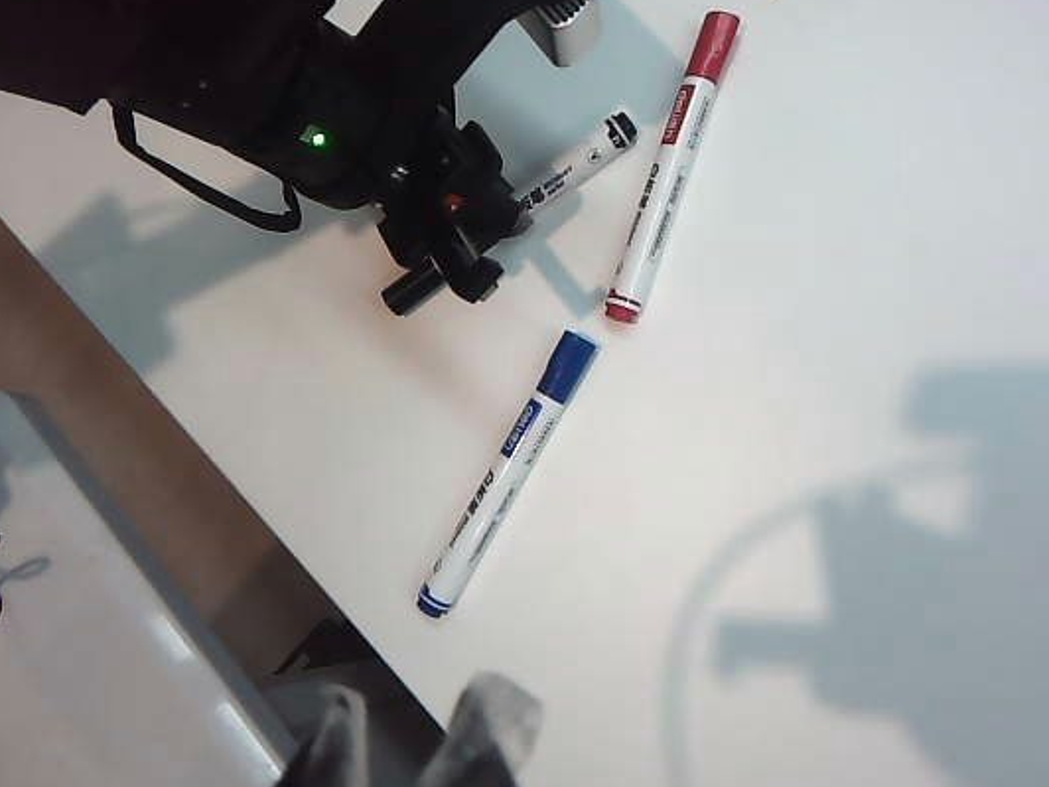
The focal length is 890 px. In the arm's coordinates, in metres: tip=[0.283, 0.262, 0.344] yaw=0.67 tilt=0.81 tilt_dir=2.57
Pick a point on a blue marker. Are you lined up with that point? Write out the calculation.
Blue marker: at (572, 356)
Spot straight below the gripper: (716, 576)
Error right in the picture ≈ -0.057 m
Error up in the picture ≈ 0.095 m
Picture right, in the arm's axes = (cos(yaw), sin(yaw)) = (cos(0.67), sin(0.67)) = (0.784, 0.621)
Picture up, in the arm's axes = (-sin(yaw), cos(yaw)) = (-0.621, 0.784)
Move = error right · picture right + error up · picture up = -0.057 · (0.784, 0.621) + 0.095 · (-0.621, 0.784) = (-0.104, 0.039) m
New position = tip + move = (0.283, 0.262) + (-0.104, 0.039) = (0.179, 0.301) m
Distance to move = √((-0.104)² + 0.039²) = 0.111 m
Lined up (within 0.02 m)? 0.111 ≥ 0.02, so no
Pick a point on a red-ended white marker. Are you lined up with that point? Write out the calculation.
Red-ended white marker: at (683, 135)
Spot straight below the gripper: (716, 576)
Error right in the picture ≈ -0.006 m
Error up in the picture ≈ 0.191 m
Picture right, in the arm's axes = (cos(yaw), sin(yaw)) = (cos(0.67), sin(0.67)) = (0.784, 0.621)
Picture up, in the arm's axes = (-sin(yaw), cos(yaw)) = (-0.621, 0.784)
Move = error right · picture right + error up · picture up = -0.006 · (0.784, 0.621) + 0.191 · (-0.621, 0.784) = (-0.123, 0.146) m
New position = tip + move = (0.283, 0.262) + (-0.123, 0.146) = (0.160, 0.408) m
Distance to move = √((-0.123)² + 0.146²) = 0.191 m
Lined up (within 0.02 m)? 0.191 ≥ 0.02, so no
